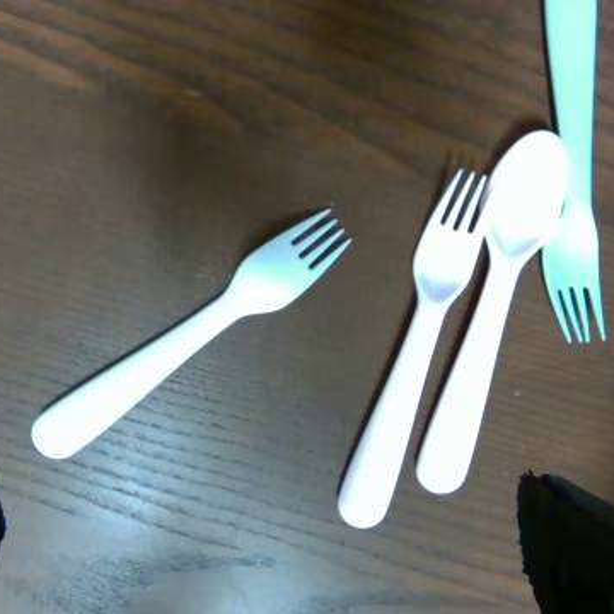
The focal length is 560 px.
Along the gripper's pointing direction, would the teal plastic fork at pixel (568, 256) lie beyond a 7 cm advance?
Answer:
Yep.
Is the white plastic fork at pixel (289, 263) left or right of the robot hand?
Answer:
right
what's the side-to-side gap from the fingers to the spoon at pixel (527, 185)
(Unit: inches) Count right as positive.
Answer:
+4.6
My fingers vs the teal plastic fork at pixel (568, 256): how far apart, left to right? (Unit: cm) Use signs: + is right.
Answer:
+13.8
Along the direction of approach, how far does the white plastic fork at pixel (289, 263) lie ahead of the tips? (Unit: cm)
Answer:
14.3
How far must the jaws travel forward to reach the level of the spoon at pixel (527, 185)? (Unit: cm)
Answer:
16.0
